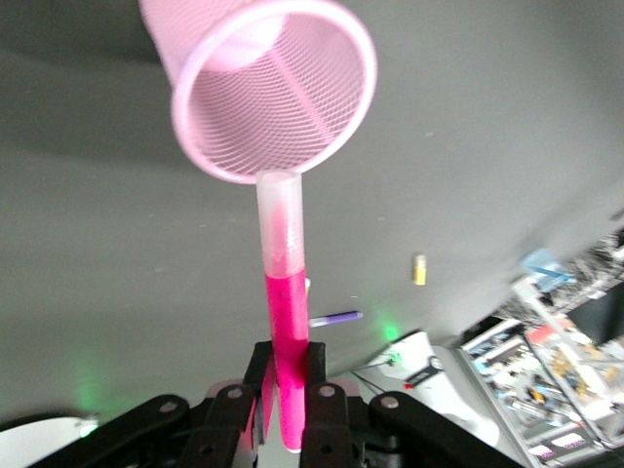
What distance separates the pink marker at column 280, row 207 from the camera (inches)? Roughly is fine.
It's 5 inches away.

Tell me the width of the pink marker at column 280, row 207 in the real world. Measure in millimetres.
I'd say 13 millimetres.

